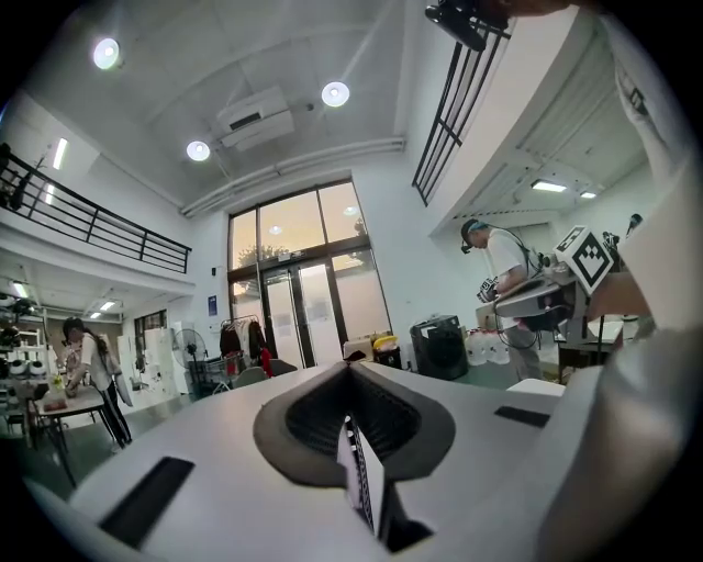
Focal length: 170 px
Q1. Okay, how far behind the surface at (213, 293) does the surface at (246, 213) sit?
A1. About 75 cm.

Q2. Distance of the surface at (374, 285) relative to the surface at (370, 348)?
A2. About 128 cm.

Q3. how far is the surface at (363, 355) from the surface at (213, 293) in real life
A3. About 352 cm.

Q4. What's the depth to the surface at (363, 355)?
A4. About 259 cm.

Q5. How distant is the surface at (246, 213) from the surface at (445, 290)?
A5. About 522 cm.

